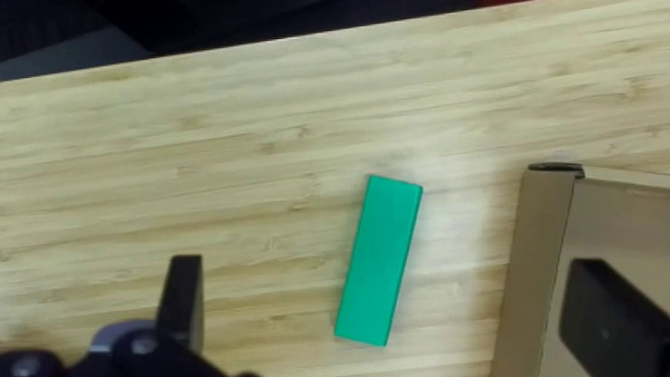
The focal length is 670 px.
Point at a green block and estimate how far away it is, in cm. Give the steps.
Location: (391, 195)
Opposite edges: (359, 341), (396, 180)
Size in pixels = sqrt((396 - 359)**2 + (341 - 180)**2) = 165 px
Actual size ~ 9.1 cm
Depth = focal length * actual size / size in pixels = 670 * 9.1 / 165 = 37.0 cm
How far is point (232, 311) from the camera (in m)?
0.39
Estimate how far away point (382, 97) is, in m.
0.38
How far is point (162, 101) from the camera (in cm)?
38.4
